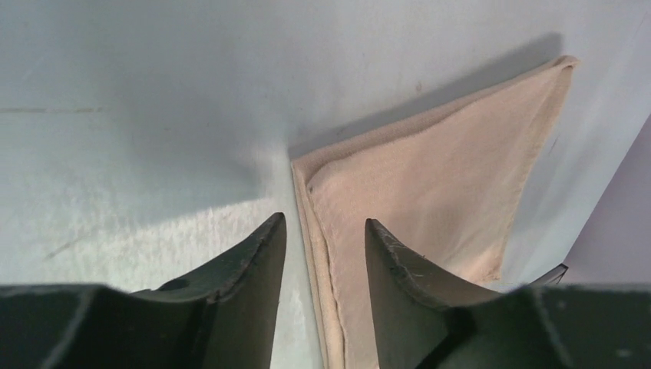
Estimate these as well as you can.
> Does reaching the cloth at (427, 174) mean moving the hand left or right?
It's right for the cloth at (427, 174).
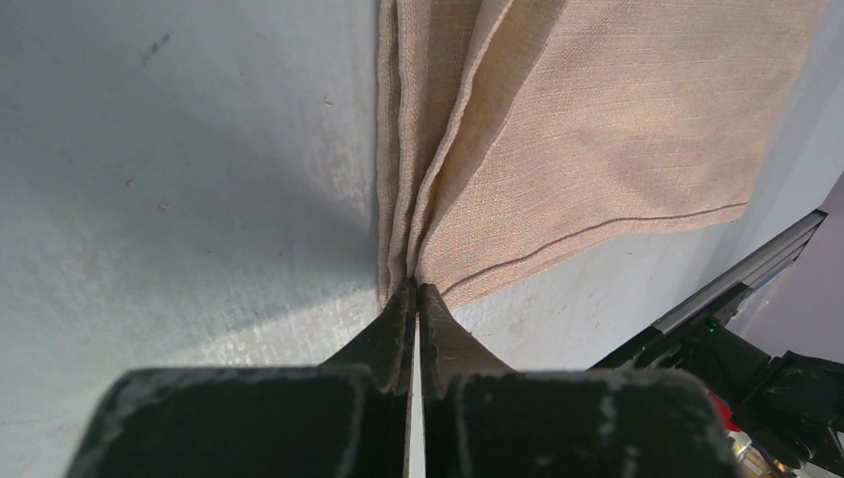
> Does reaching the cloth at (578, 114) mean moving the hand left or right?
It's right for the cloth at (578, 114).
